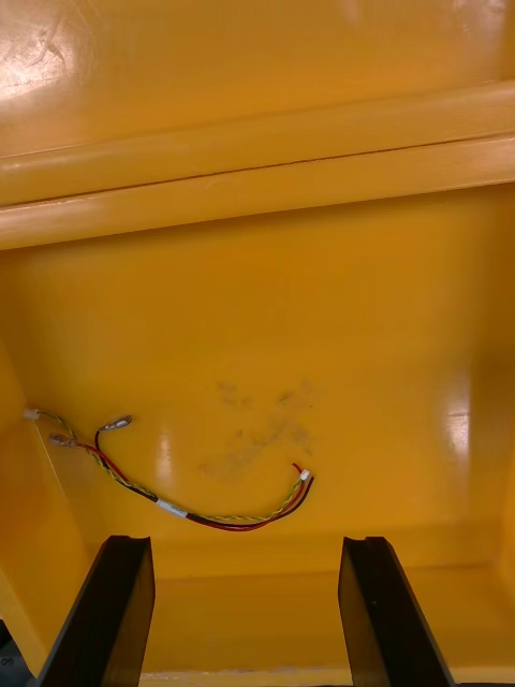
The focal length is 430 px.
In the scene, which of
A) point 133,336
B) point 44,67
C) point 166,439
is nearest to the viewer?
point 44,67

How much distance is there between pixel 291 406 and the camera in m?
0.26

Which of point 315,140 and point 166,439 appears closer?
point 315,140

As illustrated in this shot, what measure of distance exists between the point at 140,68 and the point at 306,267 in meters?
0.12

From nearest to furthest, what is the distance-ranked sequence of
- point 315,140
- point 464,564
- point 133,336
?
1. point 315,140
2. point 133,336
3. point 464,564

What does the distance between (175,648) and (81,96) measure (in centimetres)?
33.2

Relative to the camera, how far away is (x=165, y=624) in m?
0.30

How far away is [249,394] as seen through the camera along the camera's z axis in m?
0.25

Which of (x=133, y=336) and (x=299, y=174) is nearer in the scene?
(x=299, y=174)

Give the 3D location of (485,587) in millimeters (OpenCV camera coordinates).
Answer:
(165, 171, 292)

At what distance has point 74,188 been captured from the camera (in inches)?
5.85

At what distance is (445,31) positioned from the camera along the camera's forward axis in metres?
0.18

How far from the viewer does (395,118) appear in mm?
135

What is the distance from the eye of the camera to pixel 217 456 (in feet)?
0.89

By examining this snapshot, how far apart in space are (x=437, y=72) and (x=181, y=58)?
11.2 centimetres

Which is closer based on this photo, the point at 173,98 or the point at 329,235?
the point at 173,98

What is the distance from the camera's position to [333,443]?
0.870ft

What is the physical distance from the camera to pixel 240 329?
0.24m

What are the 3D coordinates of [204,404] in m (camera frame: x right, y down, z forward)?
(-0.027, 0.037, 0.257)

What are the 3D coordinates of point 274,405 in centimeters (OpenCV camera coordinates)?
(1.5, 3.7, 25.5)

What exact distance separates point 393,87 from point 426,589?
1.029 feet

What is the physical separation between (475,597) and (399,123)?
1.008 feet

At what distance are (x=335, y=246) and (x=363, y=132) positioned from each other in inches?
3.21
